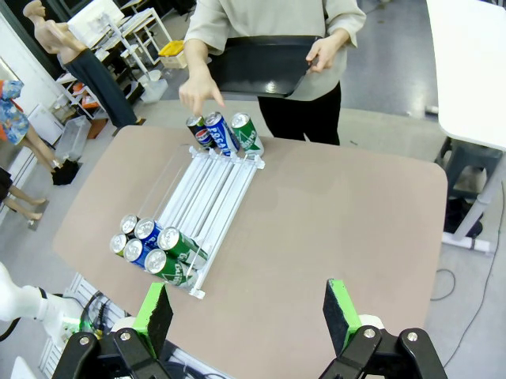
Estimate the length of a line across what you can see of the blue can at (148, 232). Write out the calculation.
Physical span ≈ 5.1 cm
Endpoints: (141, 241), (157, 223)
Apparent span = sqrt((157 - 141)^2 + (241 - 223)^2) = 24 px
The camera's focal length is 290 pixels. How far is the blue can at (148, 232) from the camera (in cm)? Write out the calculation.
Distance from the camera = focal length * physical span / apparent span = 290 * 5.1 / 24 = 61.6 cm
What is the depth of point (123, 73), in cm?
279.7
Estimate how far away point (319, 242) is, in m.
0.59
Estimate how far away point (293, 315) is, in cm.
53.2
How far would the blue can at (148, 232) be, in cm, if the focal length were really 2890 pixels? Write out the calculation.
Distance from the camera = focal length * physical span / apparent span = 2890 * 5.1 / 24 = 614.1 cm
